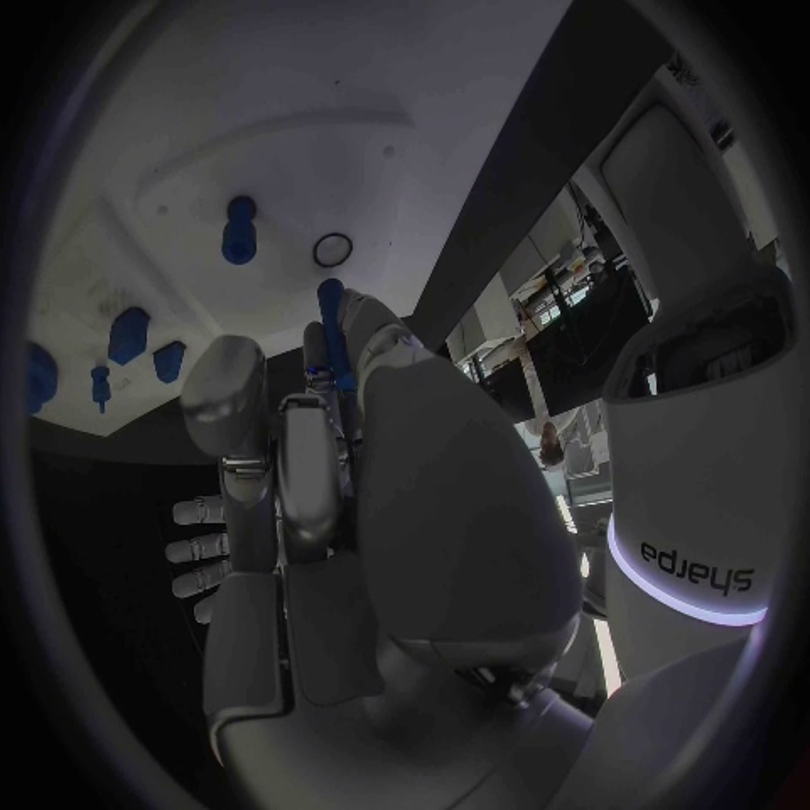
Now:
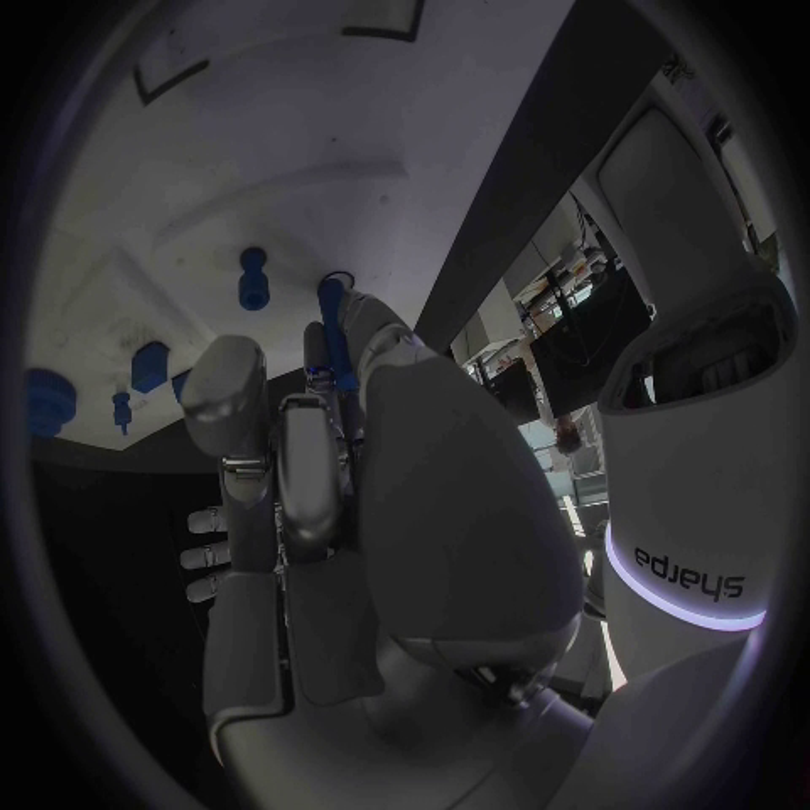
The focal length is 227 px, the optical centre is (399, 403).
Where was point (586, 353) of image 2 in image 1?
[583, 352]
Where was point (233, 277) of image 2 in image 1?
[219, 228]
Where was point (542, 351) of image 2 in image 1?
[539, 350]
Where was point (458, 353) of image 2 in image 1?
[453, 349]
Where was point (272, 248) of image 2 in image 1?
[263, 199]
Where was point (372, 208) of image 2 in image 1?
[374, 162]
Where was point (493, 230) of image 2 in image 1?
[499, 206]
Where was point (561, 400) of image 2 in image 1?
[557, 400]
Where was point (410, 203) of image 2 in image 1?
[415, 163]
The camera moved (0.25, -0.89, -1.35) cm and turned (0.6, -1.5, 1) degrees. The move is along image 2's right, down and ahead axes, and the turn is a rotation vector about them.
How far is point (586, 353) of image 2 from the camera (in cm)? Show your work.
Match in image 1: (583, 352)
Lens distortion: too large to triangulate
Depth ≈ 75.1 cm
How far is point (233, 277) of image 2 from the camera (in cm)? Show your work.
Match in image 1: (219, 228)
Lens distortion: too large to triangulate
Depth ≈ 8.7 cm
